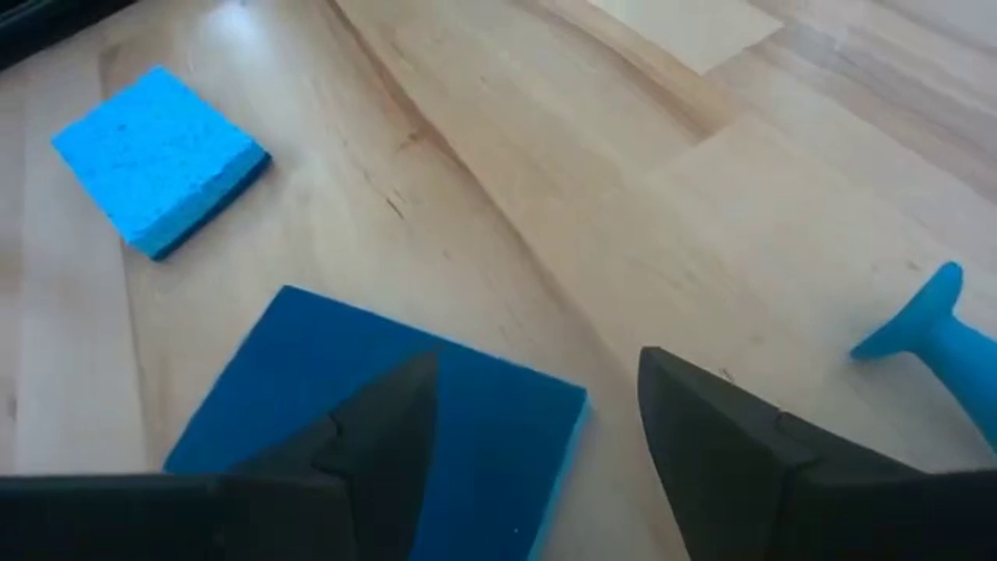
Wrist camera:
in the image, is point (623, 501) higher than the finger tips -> no
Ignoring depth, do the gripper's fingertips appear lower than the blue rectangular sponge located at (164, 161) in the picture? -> yes
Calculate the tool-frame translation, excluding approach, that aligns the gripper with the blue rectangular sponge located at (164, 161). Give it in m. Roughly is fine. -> left by 0.15 m, up by 0.03 m
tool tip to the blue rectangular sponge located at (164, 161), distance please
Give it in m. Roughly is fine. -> 0.19 m
